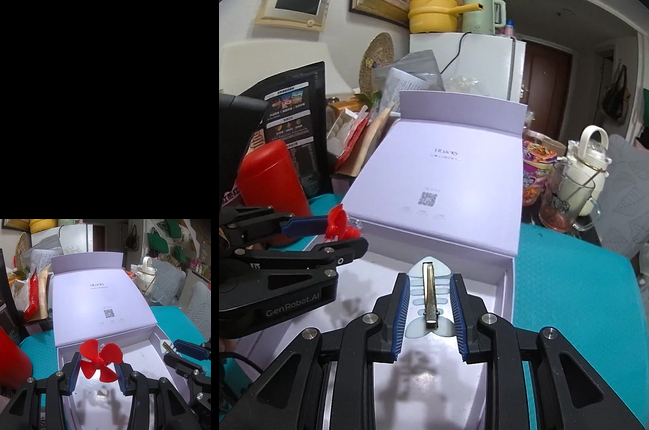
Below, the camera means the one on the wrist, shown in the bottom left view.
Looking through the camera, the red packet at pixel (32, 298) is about 18.2 cm away.
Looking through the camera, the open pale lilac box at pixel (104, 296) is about 21.7 cm away.
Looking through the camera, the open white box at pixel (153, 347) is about 22.9 cm away.
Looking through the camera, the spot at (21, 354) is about 14.1 cm away.
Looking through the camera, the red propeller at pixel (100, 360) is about 9.5 cm away.
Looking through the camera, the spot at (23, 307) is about 18.2 cm away.
